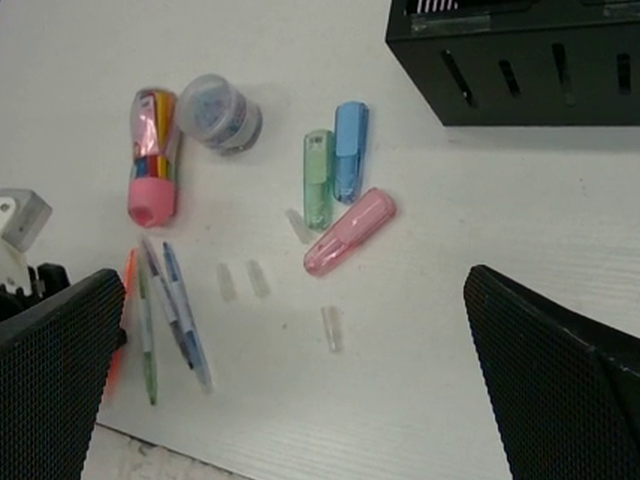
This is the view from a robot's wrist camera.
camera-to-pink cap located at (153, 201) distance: 0.530 m
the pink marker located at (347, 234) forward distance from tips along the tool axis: 0.180 m
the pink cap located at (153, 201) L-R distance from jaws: Left 0.130 m
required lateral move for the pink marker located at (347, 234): Right
